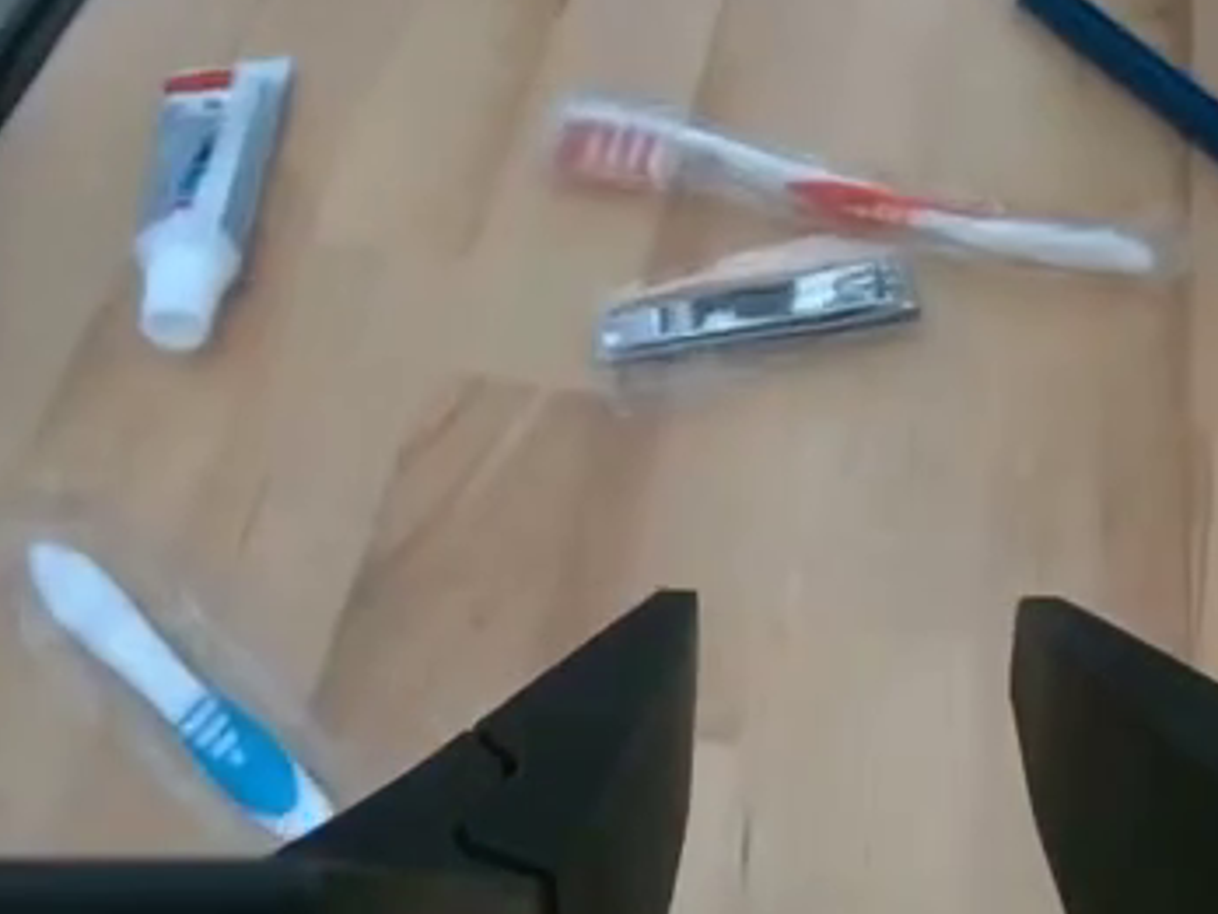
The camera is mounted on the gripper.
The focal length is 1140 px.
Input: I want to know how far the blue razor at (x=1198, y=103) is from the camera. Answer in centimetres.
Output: approx. 30.5 cm
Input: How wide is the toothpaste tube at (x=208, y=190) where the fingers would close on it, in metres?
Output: approx. 0.026 m
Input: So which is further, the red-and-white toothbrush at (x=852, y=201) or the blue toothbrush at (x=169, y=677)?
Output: the red-and-white toothbrush
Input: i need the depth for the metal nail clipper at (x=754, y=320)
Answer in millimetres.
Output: approx. 275 mm
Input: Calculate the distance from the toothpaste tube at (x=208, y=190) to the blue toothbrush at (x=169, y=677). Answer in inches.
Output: approx. 5.0 in
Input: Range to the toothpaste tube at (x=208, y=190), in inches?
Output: approx. 11.4 in
